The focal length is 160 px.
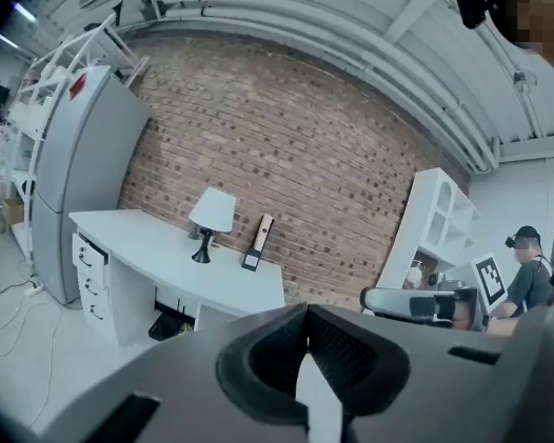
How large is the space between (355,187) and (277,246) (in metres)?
0.74

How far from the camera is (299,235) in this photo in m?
1.13

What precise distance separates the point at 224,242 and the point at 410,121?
1.97 meters

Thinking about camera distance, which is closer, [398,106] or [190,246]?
[190,246]

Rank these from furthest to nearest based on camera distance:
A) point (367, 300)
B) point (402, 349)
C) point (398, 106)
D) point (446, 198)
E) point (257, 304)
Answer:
point (398, 106)
point (446, 198)
point (257, 304)
point (367, 300)
point (402, 349)

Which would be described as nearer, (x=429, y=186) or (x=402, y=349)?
(x=402, y=349)

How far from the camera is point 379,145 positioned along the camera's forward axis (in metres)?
1.08

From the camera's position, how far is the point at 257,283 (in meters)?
0.76

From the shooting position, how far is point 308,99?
41.10 inches

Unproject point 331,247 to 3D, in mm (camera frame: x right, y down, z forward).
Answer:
(407, 200, 1140)

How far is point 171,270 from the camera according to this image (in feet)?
1.97

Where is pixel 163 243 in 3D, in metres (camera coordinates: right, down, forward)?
(-0.617, 0.114, 0.791)

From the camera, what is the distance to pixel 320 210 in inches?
43.92

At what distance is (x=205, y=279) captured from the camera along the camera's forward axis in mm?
646

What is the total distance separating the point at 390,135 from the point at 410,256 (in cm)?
103.7

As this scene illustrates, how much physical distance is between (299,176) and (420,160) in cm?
121.3

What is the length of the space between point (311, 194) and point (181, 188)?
3.060 ft

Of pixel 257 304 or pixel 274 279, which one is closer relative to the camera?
pixel 257 304

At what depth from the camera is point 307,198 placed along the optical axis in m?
1.11

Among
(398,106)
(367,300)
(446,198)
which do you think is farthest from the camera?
(398,106)

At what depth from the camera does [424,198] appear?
2.920 ft

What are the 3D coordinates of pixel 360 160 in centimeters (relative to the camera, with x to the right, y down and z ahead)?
(63.8, -48.7, 108.8)

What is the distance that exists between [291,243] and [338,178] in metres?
0.60
